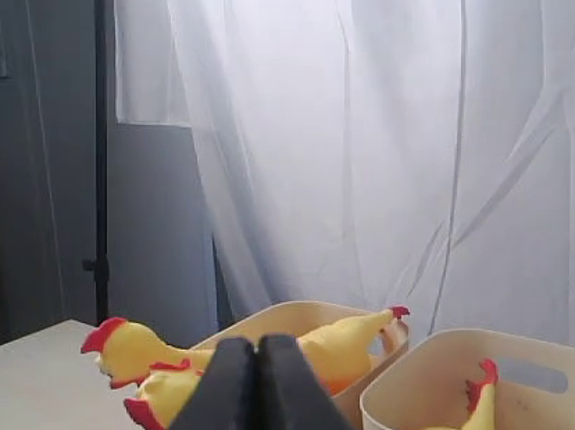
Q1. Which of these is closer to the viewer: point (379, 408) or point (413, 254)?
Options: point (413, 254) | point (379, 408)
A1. point (379, 408)

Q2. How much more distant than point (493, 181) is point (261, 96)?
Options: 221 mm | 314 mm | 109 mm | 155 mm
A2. 221 mm

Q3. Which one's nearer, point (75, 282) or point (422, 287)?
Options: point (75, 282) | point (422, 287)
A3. point (422, 287)

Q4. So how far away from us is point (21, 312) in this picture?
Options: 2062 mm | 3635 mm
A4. 2062 mm

